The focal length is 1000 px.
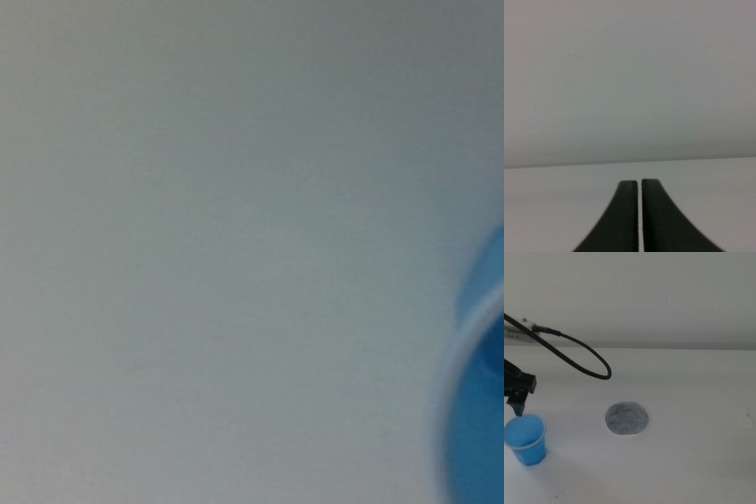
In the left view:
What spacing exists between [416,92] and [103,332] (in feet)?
0.30

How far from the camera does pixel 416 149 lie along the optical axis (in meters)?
0.22

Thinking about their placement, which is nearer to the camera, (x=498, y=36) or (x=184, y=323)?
(x=498, y=36)

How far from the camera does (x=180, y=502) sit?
0.796 feet

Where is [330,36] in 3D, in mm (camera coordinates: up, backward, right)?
(46, -212, 17)

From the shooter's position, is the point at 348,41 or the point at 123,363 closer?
the point at 348,41

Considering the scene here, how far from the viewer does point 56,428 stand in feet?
0.79

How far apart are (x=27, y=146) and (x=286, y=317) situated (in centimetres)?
7.0

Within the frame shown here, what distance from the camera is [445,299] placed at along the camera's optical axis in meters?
0.22

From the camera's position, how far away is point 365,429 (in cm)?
23.2

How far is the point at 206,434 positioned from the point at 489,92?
102 mm

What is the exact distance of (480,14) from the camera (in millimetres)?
208

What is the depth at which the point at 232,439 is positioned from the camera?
23.7 cm

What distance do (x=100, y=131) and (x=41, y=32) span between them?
2.5 cm

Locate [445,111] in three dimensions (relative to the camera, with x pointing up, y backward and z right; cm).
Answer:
(3.0, -21.3, 4.1)

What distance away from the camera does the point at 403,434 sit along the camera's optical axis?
0.760 ft

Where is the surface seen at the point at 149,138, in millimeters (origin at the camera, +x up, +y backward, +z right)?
(25, -222, -23)

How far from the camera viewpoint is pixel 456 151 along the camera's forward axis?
0.21 meters

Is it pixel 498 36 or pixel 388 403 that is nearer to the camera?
pixel 498 36

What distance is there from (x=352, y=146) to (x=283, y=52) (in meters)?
0.03

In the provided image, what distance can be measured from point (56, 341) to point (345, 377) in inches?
2.69
